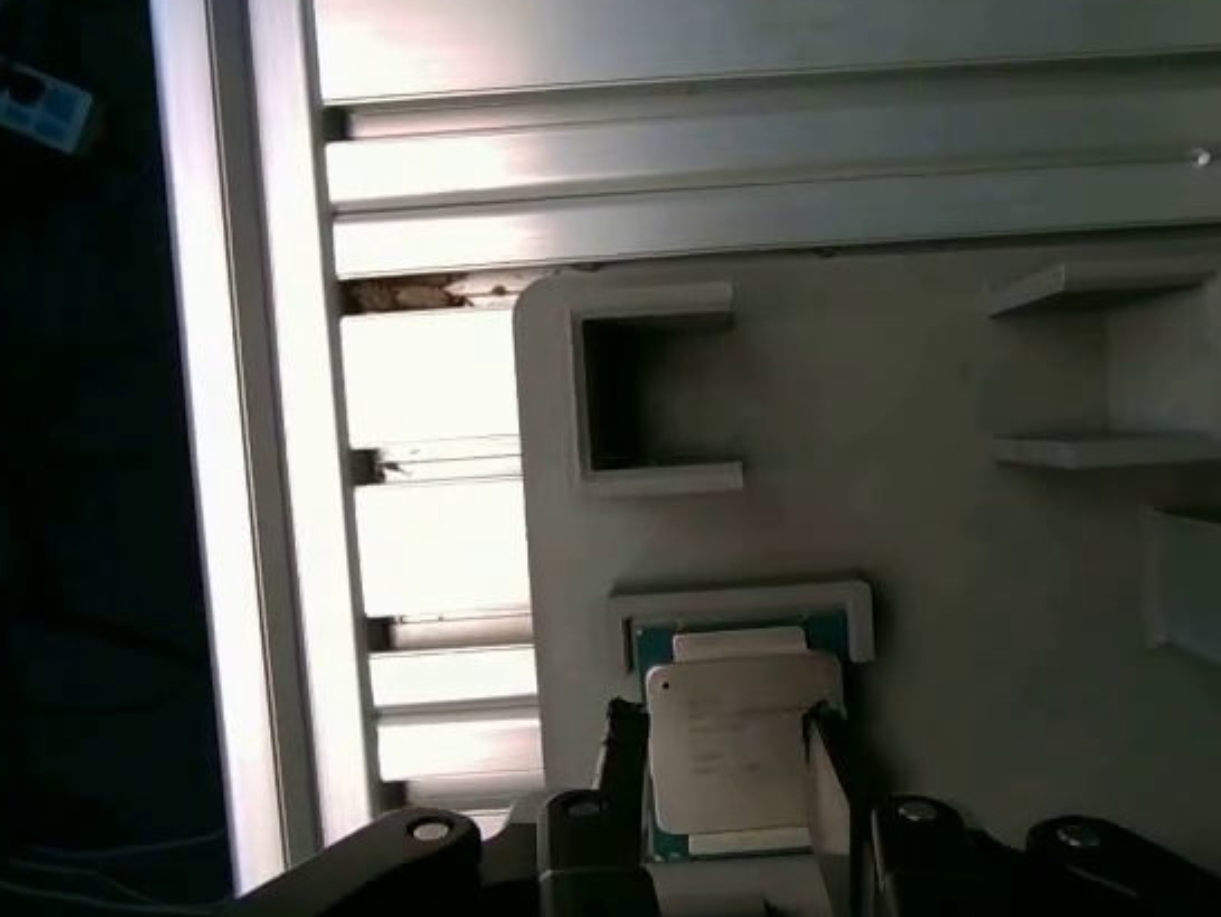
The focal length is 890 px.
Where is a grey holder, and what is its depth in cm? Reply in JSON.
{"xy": [1163, 334], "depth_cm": 17.8}
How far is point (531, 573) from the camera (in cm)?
20.2
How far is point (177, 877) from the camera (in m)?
1.061
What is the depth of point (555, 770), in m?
0.204
